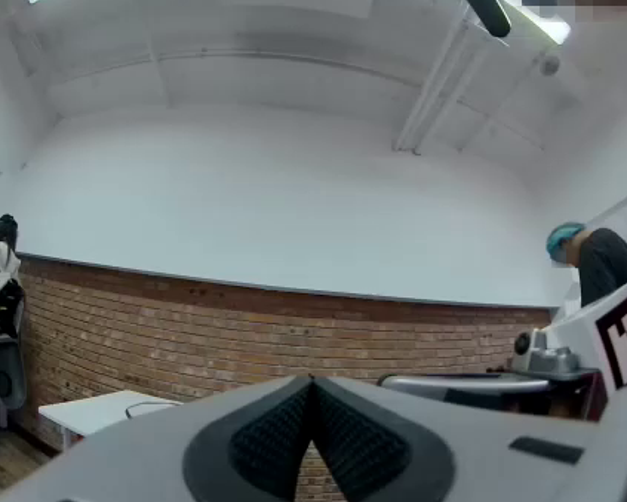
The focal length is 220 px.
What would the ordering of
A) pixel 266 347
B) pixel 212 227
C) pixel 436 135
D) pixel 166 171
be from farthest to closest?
pixel 436 135 > pixel 166 171 > pixel 212 227 > pixel 266 347

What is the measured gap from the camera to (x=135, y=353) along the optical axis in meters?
1.076

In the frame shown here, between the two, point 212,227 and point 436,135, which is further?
point 436,135

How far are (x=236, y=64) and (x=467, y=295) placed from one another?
2.703 metres

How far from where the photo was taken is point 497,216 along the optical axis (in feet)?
6.306

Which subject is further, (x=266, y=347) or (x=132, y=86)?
(x=132, y=86)

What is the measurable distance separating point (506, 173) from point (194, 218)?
11.402 feet

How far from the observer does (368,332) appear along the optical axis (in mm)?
1379

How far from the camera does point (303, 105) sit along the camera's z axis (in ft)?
6.581

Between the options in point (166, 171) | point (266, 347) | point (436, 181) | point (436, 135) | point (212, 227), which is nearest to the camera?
point (266, 347)

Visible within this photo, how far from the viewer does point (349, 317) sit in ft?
4.594

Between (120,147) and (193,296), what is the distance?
1587 millimetres

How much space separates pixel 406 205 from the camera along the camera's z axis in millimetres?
1725

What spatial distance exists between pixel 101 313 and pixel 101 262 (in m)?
0.346

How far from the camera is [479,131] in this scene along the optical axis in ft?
6.580

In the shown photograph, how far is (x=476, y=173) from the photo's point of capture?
2141 mm

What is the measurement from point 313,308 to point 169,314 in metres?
0.916

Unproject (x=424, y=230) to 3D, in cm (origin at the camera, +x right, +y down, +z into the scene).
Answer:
(86.6, -17.0, 165.1)

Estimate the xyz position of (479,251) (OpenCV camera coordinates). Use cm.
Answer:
(142.6, -1.8, 168.3)

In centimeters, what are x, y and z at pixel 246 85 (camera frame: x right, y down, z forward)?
(-61.1, -156.6, 180.6)

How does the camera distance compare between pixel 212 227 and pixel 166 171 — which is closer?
pixel 212 227

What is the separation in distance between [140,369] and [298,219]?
139.8 centimetres

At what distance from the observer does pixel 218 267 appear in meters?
1.262
